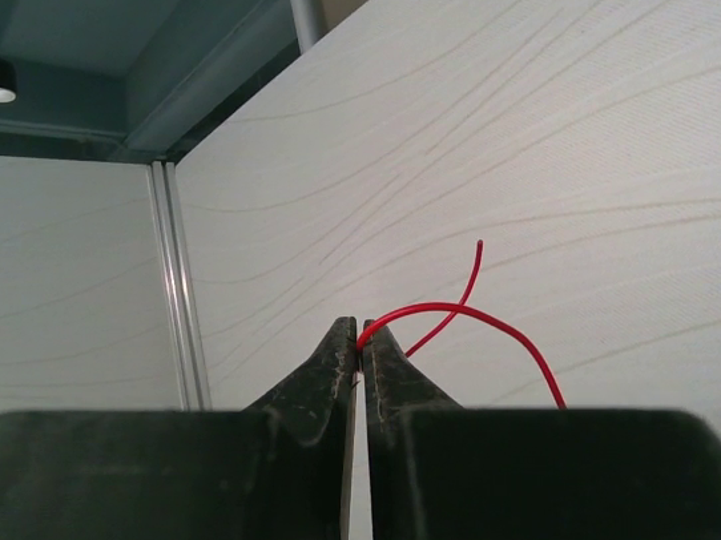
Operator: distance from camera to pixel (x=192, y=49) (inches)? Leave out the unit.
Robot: 140.4
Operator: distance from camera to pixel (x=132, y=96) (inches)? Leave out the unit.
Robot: 168.5
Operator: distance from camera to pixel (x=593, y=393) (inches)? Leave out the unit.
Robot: 14.2
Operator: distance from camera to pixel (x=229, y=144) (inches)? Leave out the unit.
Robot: 27.4
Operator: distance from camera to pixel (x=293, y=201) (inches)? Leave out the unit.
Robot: 23.6
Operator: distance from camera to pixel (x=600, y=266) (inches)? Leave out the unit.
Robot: 13.9
